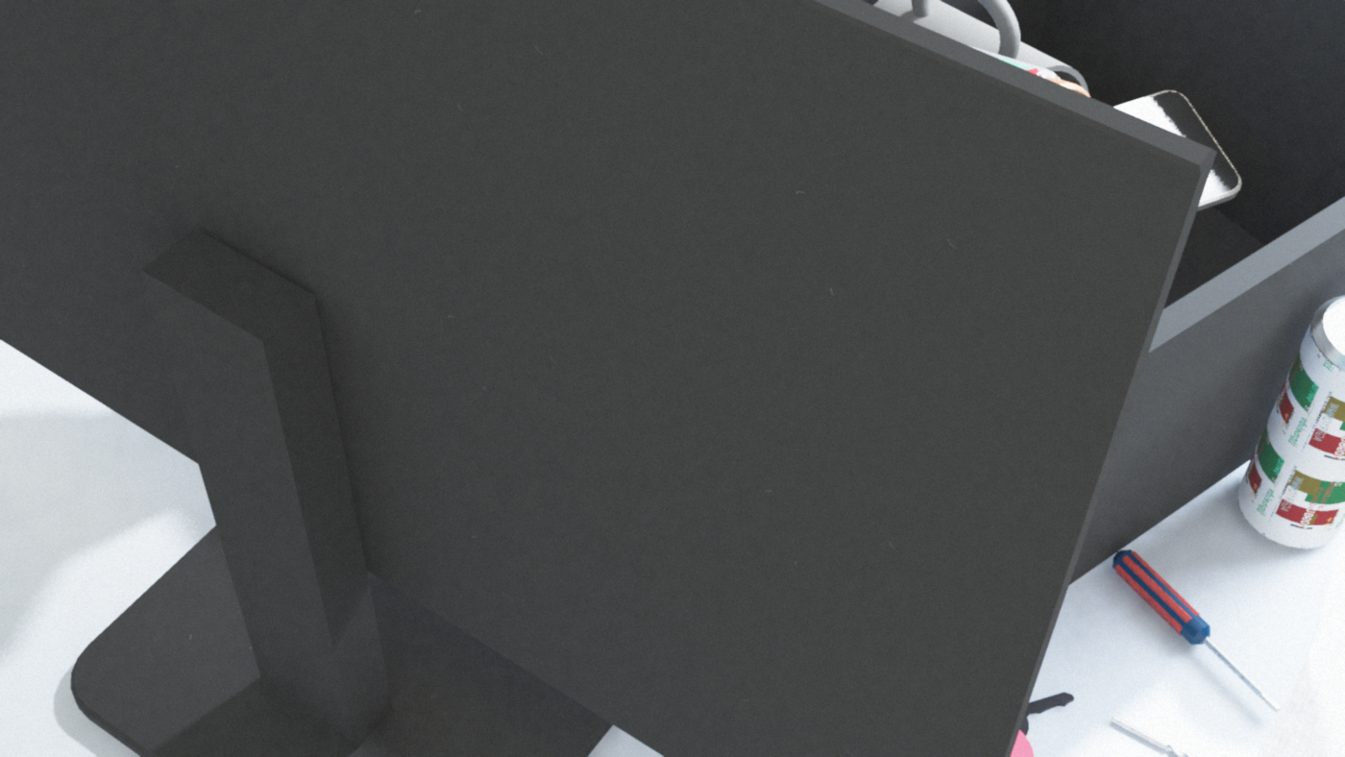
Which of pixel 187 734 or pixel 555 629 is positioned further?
pixel 187 734

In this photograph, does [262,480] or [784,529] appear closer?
[784,529]

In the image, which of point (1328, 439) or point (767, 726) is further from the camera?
point (1328, 439)

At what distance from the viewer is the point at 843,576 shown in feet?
1.679

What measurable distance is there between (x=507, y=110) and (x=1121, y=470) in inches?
16.92

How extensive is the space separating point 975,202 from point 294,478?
32.5cm

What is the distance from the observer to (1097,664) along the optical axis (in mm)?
827

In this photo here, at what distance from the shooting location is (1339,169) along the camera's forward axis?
938 millimetres

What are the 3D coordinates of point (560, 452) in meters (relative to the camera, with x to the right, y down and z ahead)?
(-0.036, 0.024, 0.561)

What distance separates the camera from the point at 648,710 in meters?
0.643

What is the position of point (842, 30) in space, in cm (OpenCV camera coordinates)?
(3.6, -7.4, 37.7)

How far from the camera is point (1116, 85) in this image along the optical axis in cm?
104.8

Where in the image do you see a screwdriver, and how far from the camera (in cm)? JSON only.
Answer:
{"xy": [1176, 611], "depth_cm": 83.3}

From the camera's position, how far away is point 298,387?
23.80 inches

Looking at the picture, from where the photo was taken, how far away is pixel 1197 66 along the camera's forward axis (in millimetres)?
988

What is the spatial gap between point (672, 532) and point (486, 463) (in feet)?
0.258

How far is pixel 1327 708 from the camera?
1567 mm

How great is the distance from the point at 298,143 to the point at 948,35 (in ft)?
1.512
